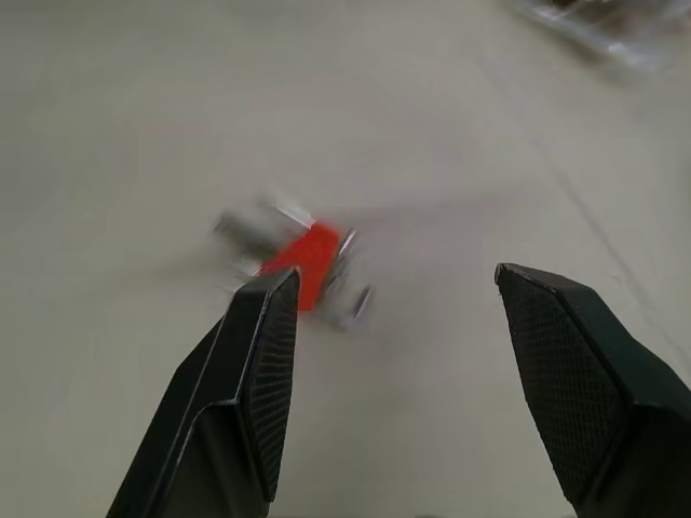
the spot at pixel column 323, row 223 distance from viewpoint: 22.7 centimeters
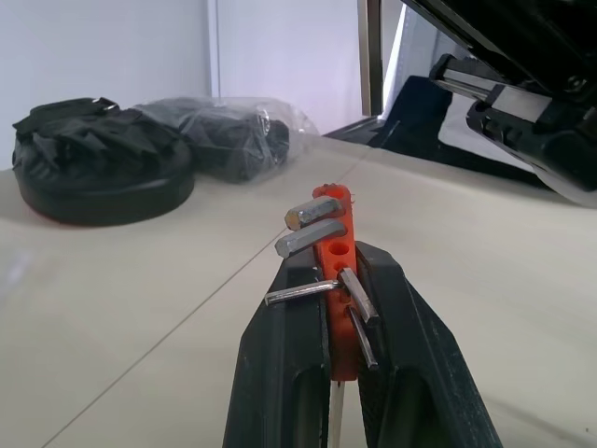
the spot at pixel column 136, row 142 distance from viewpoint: 42.7 centimeters
